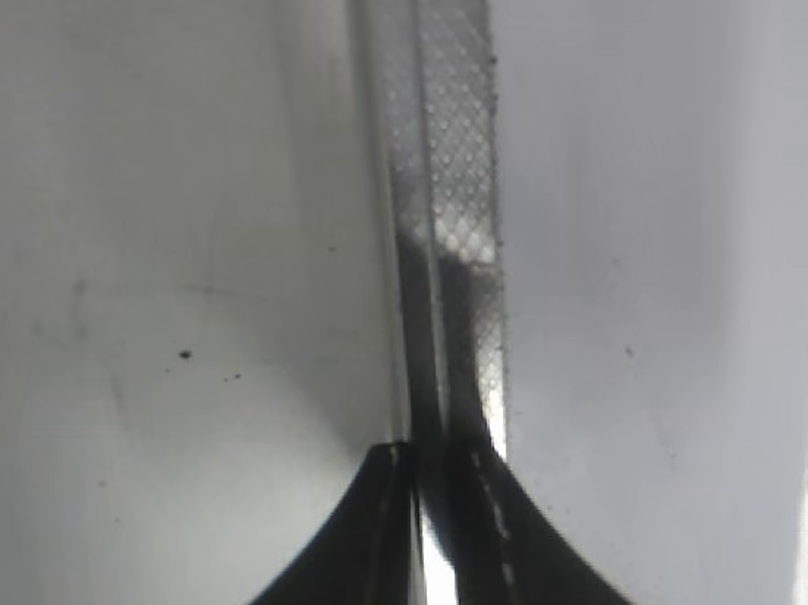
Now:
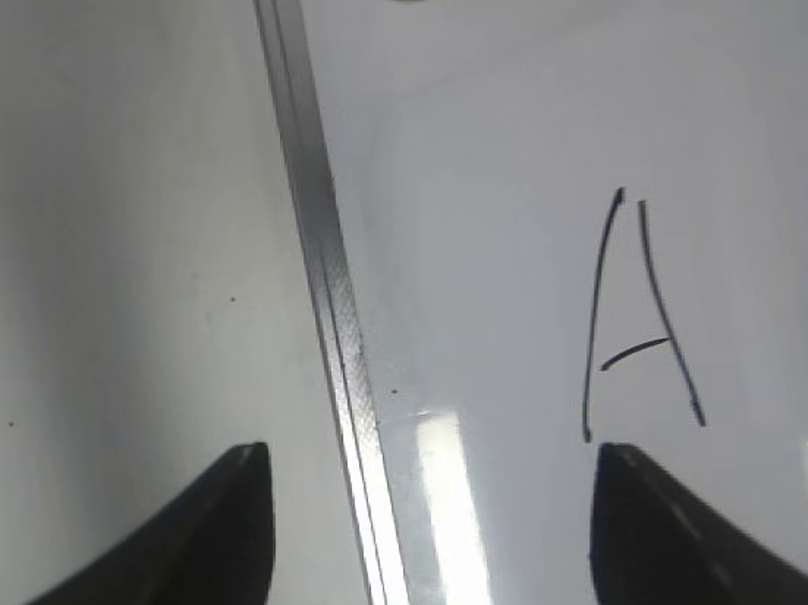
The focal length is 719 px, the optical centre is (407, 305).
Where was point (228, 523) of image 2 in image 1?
on the gripper
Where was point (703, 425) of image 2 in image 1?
out of view
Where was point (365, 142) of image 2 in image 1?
out of view
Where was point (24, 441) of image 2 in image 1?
out of view
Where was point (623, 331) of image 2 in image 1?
out of view
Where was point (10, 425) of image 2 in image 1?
out of view
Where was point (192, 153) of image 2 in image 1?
out of view
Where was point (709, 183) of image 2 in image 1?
out of view
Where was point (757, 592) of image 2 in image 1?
on the gripper
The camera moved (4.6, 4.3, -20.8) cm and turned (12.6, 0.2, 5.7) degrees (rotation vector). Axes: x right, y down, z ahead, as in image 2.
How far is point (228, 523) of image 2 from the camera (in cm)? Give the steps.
Same point in image 1: it moves with the camera, so can't triangulate
Depth by eye ≈ 9.6 cm
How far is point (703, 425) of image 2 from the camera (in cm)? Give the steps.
Same point in image 1: out of view, so can't triangulate
Depth by eye ≈ 35.3 cm
